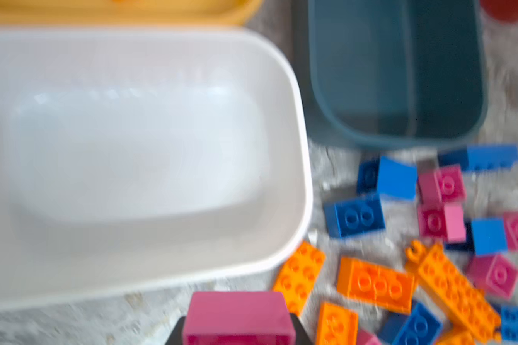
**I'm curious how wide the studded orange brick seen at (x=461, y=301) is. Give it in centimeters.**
Close to 4 centimeters.

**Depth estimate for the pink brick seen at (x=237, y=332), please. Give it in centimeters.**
Roughly 7 centimeters from the viewpoint.

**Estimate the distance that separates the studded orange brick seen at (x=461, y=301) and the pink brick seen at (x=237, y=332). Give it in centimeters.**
They're about 29 centimeters apart.

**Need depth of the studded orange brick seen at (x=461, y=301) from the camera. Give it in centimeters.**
Estimated at 25 centimeters.

